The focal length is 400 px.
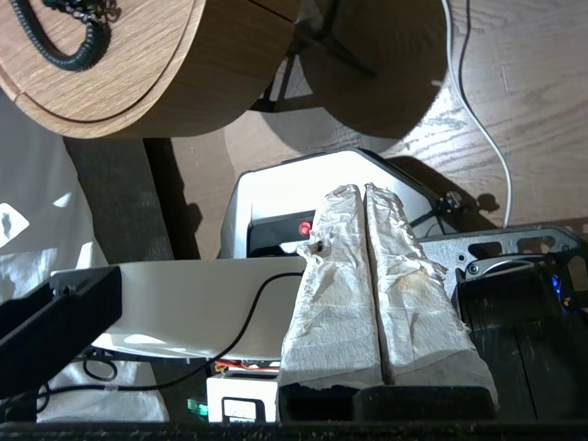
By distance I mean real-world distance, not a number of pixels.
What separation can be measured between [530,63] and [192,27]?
68.5 cm

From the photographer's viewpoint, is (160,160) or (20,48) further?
(160,160)

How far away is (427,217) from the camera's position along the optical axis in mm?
645

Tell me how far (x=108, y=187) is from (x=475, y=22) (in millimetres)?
931

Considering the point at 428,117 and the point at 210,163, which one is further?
the point at 210,163

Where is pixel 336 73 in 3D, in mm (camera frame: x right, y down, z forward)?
(105, -357, 946)

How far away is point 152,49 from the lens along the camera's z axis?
0.402 m

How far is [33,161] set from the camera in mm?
849

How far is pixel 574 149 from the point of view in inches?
28.85

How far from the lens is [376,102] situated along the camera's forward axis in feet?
2.978

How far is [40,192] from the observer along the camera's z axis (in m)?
0.851

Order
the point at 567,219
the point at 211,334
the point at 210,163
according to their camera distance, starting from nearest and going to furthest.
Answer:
the point at 211,334
the point at 567,219
the point at 210,163

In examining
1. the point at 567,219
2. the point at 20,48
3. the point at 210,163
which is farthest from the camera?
the point at 210,163

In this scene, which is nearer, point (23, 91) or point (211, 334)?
point (211, 334)

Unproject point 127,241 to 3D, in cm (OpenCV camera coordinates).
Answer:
(-42.0, 5.4, 103.5)

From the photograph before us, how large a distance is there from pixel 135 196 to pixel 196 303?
79.8cm

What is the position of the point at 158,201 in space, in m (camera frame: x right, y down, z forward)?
(-0.383, -0.055, 1.163)

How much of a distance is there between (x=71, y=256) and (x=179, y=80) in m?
0.646

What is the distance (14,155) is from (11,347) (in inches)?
27.15

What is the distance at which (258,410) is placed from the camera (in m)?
0.526

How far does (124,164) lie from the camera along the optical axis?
108.1 cm

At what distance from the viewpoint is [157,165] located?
1.274m

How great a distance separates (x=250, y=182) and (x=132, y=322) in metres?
0.489
